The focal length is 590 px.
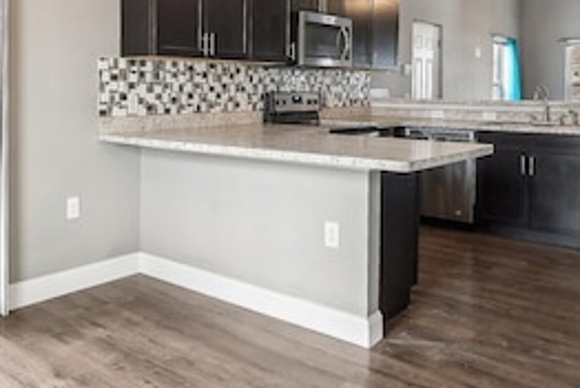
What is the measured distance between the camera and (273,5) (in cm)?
408

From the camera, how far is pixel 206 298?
3434 mm

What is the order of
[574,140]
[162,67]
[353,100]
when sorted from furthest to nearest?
[353,100]
[574,140]
[162,67]

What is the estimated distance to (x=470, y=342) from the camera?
9.82 feet

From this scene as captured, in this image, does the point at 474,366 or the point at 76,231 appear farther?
the point at 76,231

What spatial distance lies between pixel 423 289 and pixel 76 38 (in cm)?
249

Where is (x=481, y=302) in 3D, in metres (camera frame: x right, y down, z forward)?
(1.03, 0.56, 3.52)

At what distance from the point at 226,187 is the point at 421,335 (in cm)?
123

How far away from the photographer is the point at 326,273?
9.82 feet

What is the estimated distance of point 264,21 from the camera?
4.02 meters

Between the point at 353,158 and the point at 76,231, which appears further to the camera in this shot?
the point at 76,231

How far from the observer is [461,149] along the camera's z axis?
2.75 meters

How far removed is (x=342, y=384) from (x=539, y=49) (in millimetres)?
9029

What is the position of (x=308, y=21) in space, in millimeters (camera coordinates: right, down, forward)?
(133, -1333, 4394)

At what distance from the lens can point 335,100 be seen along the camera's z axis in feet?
18.5

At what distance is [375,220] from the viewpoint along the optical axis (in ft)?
9.34

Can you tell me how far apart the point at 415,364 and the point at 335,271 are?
0.52 m

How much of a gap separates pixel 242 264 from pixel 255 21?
5.51 ft

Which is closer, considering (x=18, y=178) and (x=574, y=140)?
(x=18, y=178)

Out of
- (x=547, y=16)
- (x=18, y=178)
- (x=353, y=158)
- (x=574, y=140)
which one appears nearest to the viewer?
(x=353, y=158)

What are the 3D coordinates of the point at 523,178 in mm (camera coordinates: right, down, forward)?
(1767, -165, 4799)

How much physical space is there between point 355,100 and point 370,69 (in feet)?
1.55

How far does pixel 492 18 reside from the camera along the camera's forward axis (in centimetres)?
889
